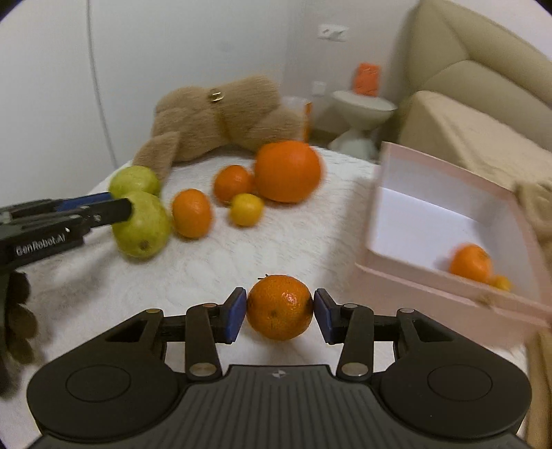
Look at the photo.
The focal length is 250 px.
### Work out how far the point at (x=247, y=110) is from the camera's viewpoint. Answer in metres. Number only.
0.306

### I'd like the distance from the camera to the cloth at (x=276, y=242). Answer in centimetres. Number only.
25.5

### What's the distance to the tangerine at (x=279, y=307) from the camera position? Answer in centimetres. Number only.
12.5

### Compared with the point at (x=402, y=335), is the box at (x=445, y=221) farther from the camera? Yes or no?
Yes

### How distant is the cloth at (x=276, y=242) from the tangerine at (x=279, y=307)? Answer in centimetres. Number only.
13.2

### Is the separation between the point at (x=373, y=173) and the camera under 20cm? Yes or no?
No

